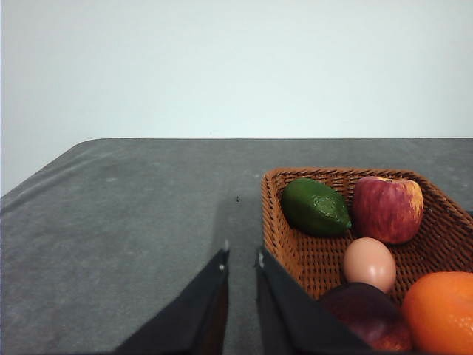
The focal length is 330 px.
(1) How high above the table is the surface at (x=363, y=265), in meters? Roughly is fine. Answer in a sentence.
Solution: Its height is 0.05 m.
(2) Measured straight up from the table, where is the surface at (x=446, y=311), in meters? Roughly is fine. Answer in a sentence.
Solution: It's 0.07 m up.
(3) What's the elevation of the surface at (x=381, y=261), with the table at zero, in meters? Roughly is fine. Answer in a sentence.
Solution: Its height is 0.05 m.
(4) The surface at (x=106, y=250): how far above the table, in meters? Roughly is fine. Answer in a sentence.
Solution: It's 0.00 m up.
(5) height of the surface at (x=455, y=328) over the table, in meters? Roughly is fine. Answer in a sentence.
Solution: It's 0.06 m up.
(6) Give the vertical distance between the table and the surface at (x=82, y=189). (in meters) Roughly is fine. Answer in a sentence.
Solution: Its height is 0.00 m.
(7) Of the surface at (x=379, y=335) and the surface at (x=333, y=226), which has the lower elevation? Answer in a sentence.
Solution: It's the surface at (x=333, y=226).
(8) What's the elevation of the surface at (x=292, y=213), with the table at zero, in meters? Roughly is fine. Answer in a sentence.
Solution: It's 0.04 m up.
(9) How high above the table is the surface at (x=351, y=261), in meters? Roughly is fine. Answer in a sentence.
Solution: Its height is 0.04 m.
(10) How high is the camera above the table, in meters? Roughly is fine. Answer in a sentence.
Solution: It's 0.23 m up.
